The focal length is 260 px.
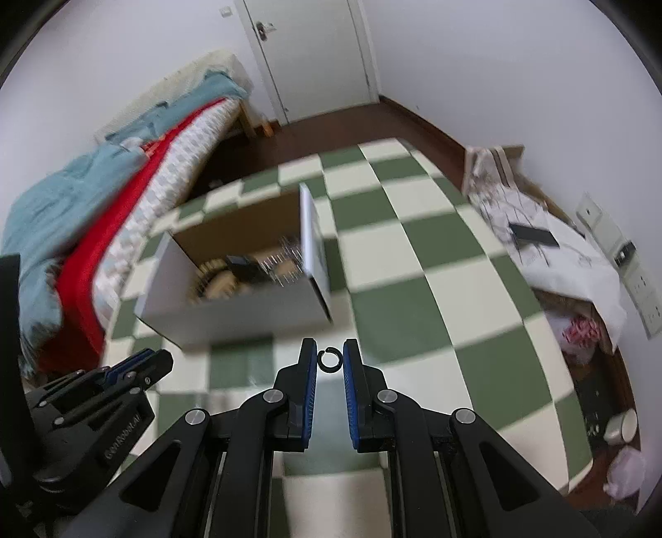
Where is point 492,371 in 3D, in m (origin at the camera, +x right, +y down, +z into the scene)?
(0.130, 0.071, 0.164)

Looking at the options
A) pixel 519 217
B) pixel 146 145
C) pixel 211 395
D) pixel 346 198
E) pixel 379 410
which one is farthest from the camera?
pixel 146 145

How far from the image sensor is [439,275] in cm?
22.9

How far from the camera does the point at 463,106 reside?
2.790 ft

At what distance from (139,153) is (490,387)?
1.136 m

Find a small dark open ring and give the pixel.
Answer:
[330,359]

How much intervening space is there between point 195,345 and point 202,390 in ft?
0.170

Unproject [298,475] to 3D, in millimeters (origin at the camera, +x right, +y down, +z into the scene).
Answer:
(-23, 147, 151)

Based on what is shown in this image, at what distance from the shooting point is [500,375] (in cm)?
16.0

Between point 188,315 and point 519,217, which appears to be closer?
point 188,315

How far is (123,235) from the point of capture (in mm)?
439

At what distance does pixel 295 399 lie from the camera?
0.072m

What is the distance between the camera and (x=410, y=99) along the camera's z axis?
4.441 feet

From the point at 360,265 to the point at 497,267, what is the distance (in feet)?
0.473

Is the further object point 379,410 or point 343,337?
point 343,337

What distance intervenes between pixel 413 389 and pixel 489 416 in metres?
0.067

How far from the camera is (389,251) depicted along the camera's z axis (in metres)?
0.259

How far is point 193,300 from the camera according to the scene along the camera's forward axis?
27.5cm
